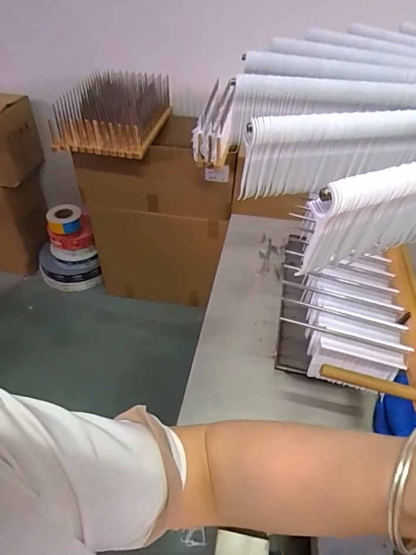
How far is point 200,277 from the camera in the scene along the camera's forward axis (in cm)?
183.0

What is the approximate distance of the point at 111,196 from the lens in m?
1.533

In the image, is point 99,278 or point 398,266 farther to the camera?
point 99,278

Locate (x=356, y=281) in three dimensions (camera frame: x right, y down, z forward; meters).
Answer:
(0.176, 0.005, 0.443)

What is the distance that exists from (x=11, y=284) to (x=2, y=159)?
27.44 inches

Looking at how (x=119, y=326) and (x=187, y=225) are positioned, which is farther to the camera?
(x=119, y=326)

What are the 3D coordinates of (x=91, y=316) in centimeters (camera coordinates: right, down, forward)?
(-58.3, 19.3, 187.4)

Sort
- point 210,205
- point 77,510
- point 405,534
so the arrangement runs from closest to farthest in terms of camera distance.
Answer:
point 405,534 → point 77,510 → point 210,205

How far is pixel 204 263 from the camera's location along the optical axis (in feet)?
5.782

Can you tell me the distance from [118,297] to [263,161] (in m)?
1.701

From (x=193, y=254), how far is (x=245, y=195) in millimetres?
1400

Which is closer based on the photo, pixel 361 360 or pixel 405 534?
pixel 405 534

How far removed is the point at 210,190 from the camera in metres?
1.465

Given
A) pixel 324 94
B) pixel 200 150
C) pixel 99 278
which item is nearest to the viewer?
pixel 324 94

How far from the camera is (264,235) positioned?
2.329 ft

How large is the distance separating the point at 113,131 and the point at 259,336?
103.2 centimetres

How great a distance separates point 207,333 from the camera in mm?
538

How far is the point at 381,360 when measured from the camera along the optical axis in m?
0.376

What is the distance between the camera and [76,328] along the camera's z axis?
1.845m

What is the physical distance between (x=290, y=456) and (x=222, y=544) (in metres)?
0.907

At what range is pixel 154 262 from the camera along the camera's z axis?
1.789 metres

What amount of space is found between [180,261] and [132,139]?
655 mm

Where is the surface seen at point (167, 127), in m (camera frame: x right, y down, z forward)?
(-0.178, -0.655, 1.628)
